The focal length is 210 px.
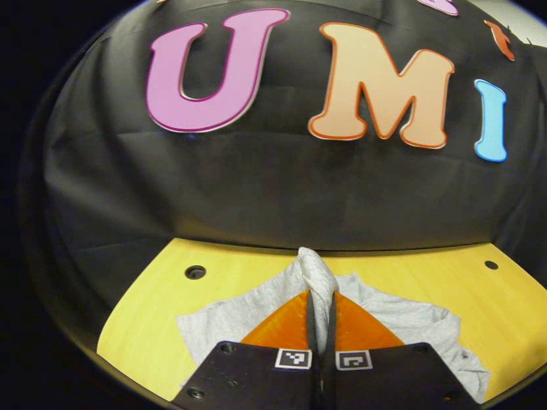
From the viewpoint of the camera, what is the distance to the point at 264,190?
0.460 m

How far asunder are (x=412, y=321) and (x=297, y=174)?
1.319ft

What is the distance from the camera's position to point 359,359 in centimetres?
5.6

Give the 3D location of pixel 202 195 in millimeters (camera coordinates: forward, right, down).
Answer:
(465, -165, -23)

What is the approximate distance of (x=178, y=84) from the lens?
0.331 meters

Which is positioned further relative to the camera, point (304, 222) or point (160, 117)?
point (304, 222)

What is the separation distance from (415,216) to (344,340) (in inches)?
18.89

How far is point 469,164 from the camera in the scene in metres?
0.349

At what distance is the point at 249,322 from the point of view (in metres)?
0.296

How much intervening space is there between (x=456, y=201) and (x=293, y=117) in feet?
1.534

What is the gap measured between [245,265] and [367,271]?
285 millimetres

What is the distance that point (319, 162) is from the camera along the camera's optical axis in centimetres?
42.1

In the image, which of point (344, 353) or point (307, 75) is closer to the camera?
point (344, 353)

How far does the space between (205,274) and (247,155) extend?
30.7 cm

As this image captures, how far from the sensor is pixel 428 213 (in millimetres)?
421

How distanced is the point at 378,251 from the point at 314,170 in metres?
0.303

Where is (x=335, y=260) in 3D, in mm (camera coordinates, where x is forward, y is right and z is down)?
(479, 145, 156)

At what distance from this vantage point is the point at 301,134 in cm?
38.7

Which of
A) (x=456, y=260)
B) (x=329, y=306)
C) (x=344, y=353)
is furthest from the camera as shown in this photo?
(x=456, y=260)

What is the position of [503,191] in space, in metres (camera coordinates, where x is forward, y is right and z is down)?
(0.336, 0.665, -0.045)

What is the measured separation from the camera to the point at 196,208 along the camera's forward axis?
0.485 m

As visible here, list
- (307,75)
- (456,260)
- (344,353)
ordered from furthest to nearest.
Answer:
(456,260), (307,75), (344,353)
